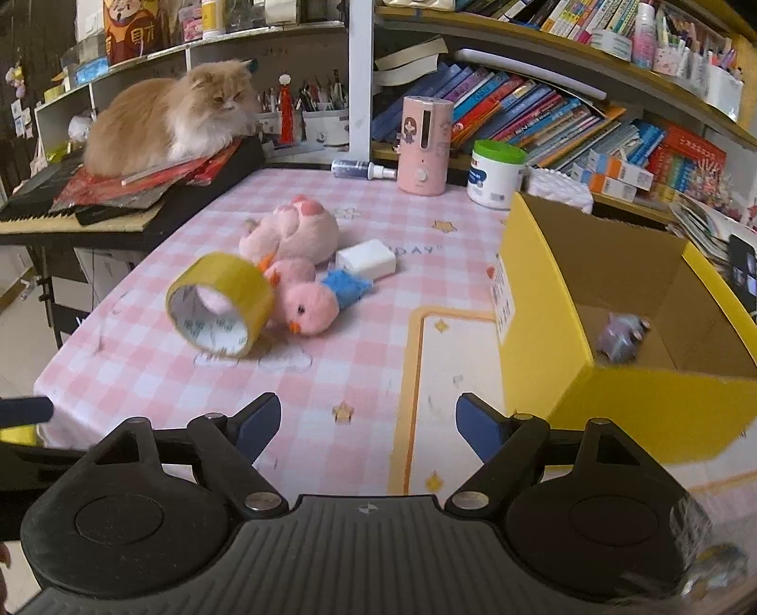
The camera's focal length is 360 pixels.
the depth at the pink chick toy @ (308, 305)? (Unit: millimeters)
290 mm
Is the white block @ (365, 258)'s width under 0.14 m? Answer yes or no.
yes
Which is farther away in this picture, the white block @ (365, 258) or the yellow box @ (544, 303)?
the white block
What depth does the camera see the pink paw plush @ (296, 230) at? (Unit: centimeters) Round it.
35 cm
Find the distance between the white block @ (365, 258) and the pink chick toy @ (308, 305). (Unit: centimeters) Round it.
10 cm
